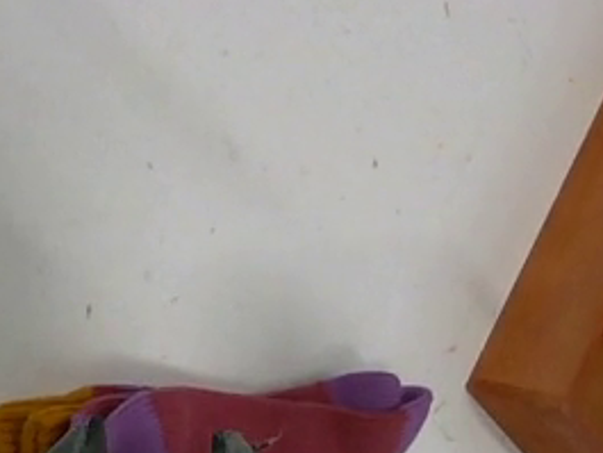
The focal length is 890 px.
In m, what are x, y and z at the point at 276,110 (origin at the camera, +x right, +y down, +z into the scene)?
(-0.010, -0.041, 0.326)

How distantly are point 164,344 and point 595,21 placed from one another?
300mm

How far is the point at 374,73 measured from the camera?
0.36 meters

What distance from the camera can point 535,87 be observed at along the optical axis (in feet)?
1.47

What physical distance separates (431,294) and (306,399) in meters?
0.10

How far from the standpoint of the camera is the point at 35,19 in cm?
25.6

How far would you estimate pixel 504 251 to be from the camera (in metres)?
0.44

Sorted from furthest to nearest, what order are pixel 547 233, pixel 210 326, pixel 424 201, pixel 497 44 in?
pixel 547 233 → pixel 497 44 → pixel 424 201 → pixel 210 326

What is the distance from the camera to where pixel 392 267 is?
381mm

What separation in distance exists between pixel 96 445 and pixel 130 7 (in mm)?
178

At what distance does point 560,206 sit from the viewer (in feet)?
1.53

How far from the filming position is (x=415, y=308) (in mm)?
395

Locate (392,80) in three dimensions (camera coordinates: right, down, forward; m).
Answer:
(0.035, -0.057, 0.372)

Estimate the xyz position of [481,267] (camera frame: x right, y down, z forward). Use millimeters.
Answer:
(83, 20, 428)

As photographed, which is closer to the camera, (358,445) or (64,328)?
(64,328)

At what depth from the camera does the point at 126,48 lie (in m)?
0.28

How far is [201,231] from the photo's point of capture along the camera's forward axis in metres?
0.30

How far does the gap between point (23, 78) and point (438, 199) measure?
0.20m

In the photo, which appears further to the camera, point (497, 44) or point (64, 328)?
point (497, 44)

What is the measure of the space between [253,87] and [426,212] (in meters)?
0.11

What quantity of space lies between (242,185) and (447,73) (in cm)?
12.4

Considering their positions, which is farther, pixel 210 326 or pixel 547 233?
pixel 547 233

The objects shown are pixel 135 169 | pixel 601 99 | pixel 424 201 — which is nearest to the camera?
pixel 135 169
